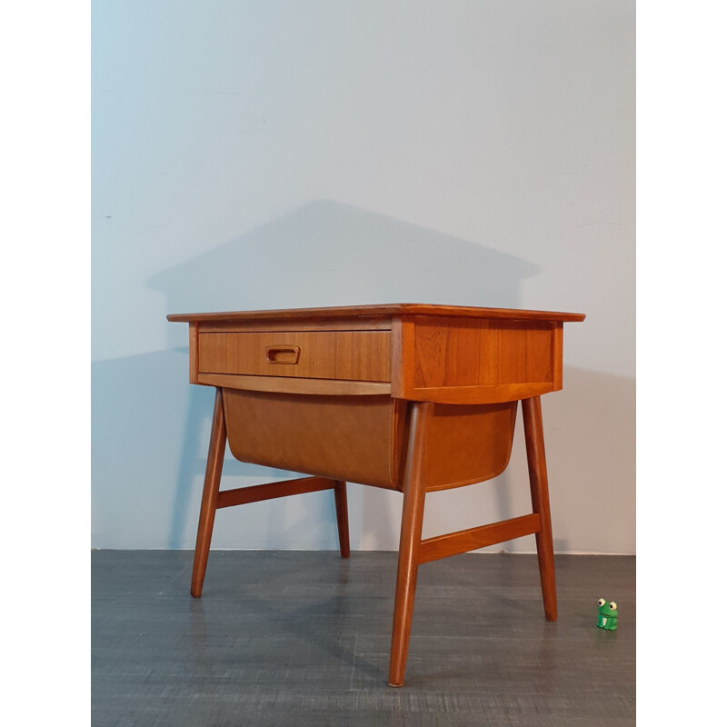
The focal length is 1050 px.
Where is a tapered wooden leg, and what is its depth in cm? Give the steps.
Pixel: (408, 546)
Edges: (397, 685), (419, 402)
Span in pixels = √((419 - 397)² + (685 - 402)²) = 284 px
Actual span ≈ 38.0 cm
Distance = focal length × actual span / span in pixels = 1050 × 38.0 / 284 = 140.5 cm
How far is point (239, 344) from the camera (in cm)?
163.6
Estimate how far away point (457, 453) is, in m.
1.520
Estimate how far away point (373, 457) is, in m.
1.468
